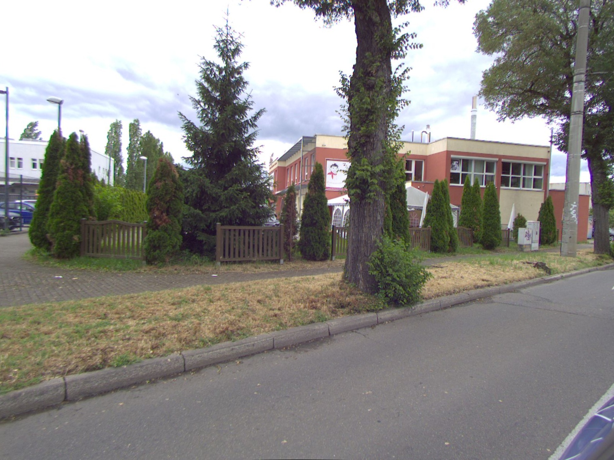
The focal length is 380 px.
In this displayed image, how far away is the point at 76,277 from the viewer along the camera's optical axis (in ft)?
25.6

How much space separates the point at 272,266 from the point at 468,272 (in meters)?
5.21

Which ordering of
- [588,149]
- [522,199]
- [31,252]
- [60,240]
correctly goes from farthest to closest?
[522,199] > [588,149] > [31,252] > [60,240]

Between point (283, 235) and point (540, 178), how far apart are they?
2611 centimetres

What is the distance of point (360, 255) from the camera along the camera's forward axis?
658 cm

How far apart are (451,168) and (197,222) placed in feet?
87.0

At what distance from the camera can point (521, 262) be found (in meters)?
12.4

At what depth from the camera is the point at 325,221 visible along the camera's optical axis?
466 inches

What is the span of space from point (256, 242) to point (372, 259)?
4754 mm

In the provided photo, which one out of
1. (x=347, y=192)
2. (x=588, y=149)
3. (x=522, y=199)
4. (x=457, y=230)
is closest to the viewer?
(x=347, y=192)

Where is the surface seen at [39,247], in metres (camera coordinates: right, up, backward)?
(-7.43, -0.46, -10.47)

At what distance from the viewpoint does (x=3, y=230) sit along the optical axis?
51.5ft

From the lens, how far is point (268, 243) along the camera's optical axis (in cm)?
1100

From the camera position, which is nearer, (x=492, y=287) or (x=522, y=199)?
(x=492, y=287)

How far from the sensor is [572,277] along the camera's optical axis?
11919 mm

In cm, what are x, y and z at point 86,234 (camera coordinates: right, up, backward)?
(-586, -11, -1000)

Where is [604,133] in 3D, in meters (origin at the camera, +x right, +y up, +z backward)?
(13.66, 4.29, -17.68)

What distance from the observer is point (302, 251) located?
1196cm

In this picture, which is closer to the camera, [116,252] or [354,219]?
[354,219]

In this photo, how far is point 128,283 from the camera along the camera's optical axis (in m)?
7.63

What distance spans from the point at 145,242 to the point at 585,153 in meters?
20.0

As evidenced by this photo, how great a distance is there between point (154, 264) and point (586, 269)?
14.3 m

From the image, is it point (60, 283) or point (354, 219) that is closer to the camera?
point (354, 219)
